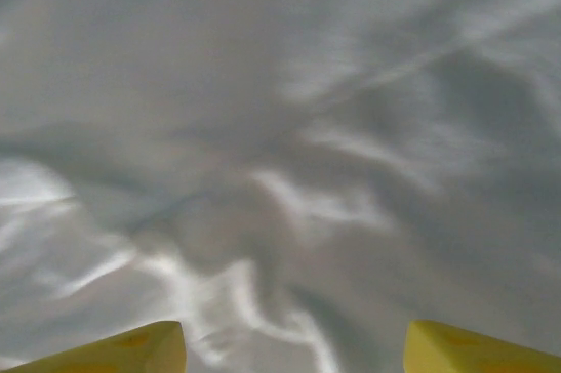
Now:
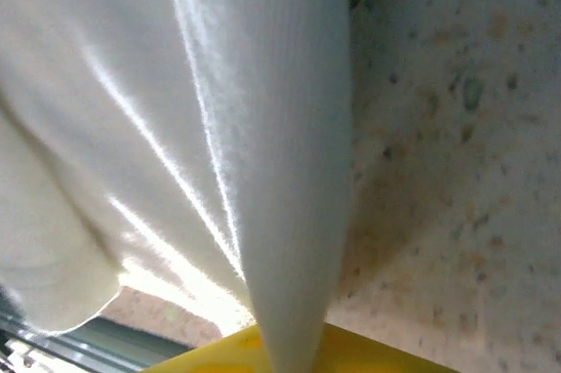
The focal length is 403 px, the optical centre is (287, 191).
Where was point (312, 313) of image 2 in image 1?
moved
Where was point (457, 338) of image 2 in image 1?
out of view
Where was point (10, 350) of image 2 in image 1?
out of view
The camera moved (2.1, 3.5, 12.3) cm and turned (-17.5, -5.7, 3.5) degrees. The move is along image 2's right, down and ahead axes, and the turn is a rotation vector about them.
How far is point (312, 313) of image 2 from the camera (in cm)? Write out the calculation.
Same point in image 1: it moved, so can't triangulate
Depth: about 7.7 cm
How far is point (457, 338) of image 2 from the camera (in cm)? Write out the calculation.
Same point in image 1: out of view, so can't triangulate
Depth: about 9.0 cm
